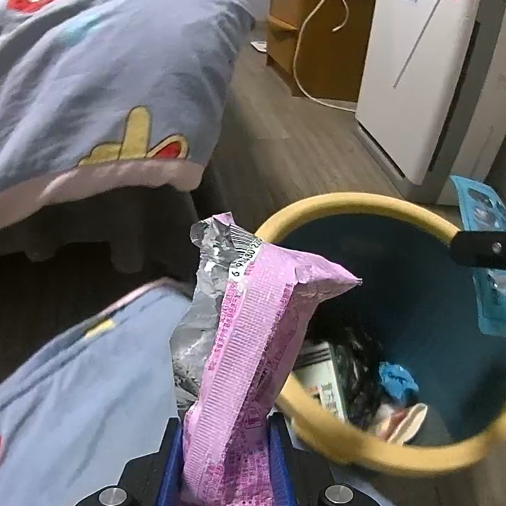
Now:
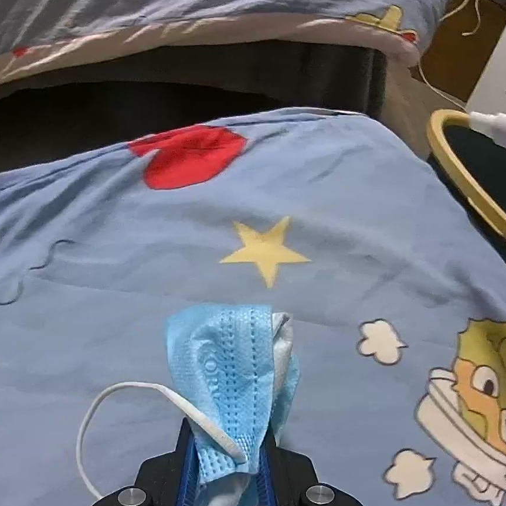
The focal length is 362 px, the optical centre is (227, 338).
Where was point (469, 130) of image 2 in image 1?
[326, 218]
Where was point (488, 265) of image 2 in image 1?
out of view
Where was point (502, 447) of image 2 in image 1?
out of view
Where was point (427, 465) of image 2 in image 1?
out of view
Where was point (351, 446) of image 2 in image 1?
out of view
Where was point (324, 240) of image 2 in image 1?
out of view
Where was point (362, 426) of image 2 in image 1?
out of view
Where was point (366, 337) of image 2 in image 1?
out of view
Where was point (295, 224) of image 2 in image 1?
out of view
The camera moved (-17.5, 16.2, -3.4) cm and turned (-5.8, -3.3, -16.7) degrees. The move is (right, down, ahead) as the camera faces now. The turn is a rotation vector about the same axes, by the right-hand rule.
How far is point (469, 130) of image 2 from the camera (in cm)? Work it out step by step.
Match in image 1: (326, 218)
Lens distortion: too large to triangulate
Estimated depth ≈ 33.1 cm
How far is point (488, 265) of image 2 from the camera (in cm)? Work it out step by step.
Match in image 1: out of view, so can't triangulate
Estimated depth ≈ 23.8 cm
